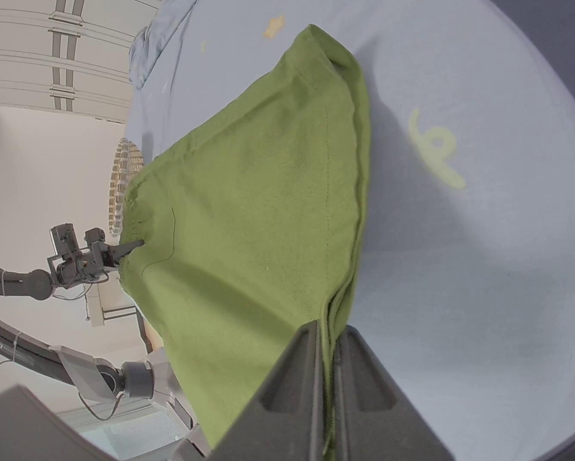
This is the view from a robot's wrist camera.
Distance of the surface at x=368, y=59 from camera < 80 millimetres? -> No
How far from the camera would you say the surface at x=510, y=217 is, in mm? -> That's 75 millimetres.
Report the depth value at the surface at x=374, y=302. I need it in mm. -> It's roughly 130 millimetres from the lens.
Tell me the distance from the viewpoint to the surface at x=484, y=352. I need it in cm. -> Depth: 8.3 centimetres.
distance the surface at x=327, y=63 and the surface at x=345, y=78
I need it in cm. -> I get 1.7 centimetres.
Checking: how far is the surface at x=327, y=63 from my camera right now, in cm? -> Around 11.7 centimetres.
